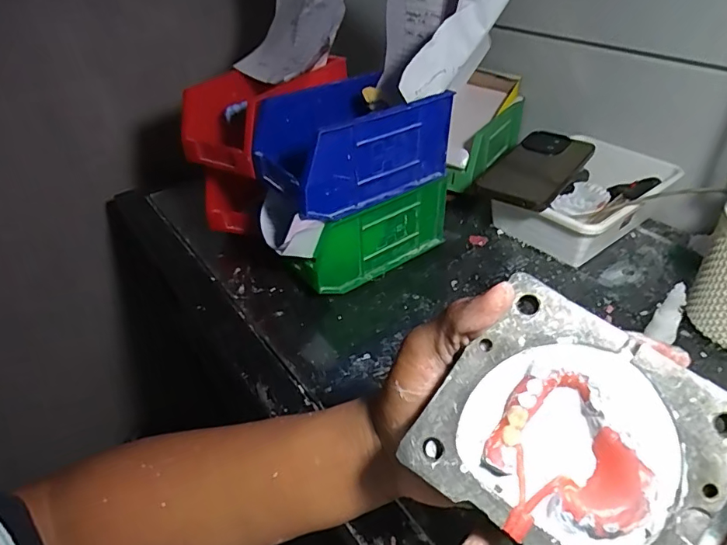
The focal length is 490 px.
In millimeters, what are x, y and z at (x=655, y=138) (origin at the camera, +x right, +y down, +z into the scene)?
(329, -151, 550)

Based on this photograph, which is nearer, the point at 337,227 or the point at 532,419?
the point at 532,419

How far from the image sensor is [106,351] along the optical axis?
90.3 centimetres

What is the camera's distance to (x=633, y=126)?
565 mm

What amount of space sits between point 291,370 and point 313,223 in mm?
128

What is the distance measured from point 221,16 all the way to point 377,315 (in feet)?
1.485

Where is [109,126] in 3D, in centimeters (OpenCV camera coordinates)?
(-39.5, -22.7, 75.9)

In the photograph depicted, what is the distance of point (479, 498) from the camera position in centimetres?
23.5

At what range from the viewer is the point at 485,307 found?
0.232 m

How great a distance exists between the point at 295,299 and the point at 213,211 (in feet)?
0.470

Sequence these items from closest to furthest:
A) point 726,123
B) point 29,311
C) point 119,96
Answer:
point 726,123 → point 119,96 → point 29,311

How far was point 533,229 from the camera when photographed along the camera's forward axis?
0.522 metres

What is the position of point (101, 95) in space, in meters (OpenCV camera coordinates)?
(-0.385, -0.261, 0.718)

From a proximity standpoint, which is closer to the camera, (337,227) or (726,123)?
(337,227)

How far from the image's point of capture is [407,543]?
309 millimetres

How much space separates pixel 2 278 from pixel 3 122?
0.242m

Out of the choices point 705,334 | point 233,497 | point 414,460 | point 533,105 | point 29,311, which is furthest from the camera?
point 29,311

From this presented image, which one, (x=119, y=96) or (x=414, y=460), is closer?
(x=414, y=460)

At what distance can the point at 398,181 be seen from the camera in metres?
0.465

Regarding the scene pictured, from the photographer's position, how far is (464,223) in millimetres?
582

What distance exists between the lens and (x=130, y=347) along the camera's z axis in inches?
36.46

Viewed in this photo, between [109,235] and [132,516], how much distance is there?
1.900ft

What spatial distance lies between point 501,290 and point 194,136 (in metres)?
0.384
